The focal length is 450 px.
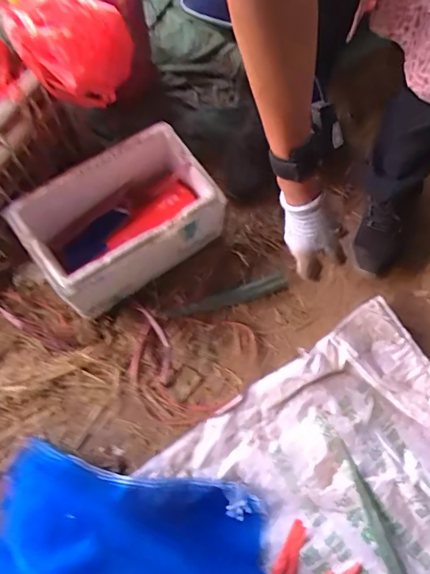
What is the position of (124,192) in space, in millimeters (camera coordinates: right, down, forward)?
(-151, -160, 806)

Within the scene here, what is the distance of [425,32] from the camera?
1.881 feet

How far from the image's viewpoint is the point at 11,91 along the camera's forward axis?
25.19 inches

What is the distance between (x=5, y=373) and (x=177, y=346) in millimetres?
290

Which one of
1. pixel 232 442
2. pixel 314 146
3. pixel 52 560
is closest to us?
pixel 314 146

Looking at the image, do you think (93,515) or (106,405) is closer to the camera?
(93,515)

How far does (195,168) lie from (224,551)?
60.5cm

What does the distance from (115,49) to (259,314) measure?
1.536ft

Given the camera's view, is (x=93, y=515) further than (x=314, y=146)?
Yes

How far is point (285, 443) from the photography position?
2.446 ft

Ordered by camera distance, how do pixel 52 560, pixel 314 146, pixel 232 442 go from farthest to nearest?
pixel 232 442
pixel 52 560
pixel 314 146

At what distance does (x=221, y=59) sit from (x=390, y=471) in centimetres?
86.3

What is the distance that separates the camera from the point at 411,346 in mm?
758

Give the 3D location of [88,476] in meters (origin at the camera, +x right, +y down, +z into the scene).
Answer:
(-0.194, 0.297, 0.725)

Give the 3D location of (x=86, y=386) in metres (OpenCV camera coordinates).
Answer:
(-0.220, 0.175, 0.815)

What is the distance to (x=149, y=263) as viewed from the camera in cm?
76.5

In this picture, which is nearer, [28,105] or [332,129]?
[332,129]

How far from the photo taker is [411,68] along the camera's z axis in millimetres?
588

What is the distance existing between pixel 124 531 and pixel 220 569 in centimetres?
15.7

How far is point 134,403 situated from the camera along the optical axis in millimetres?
805

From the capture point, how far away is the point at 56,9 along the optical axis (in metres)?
0.563

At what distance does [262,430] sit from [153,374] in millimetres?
215

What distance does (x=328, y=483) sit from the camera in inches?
28.13
